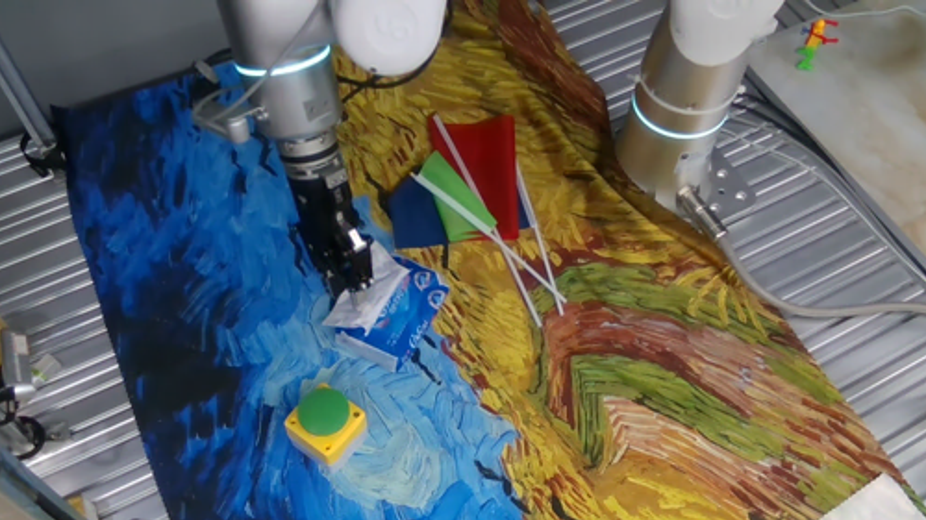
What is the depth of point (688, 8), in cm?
91.0
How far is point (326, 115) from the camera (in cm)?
91.5
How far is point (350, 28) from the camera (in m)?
0.755
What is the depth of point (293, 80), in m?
0.877
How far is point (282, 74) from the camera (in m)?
0.880
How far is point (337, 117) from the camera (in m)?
0.929
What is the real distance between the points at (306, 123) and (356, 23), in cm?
17.7
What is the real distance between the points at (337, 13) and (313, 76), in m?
0.135
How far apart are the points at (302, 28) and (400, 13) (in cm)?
15.0
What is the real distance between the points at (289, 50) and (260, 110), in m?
0.078
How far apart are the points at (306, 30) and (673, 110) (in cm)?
45.7
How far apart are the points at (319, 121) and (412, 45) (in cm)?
18.0
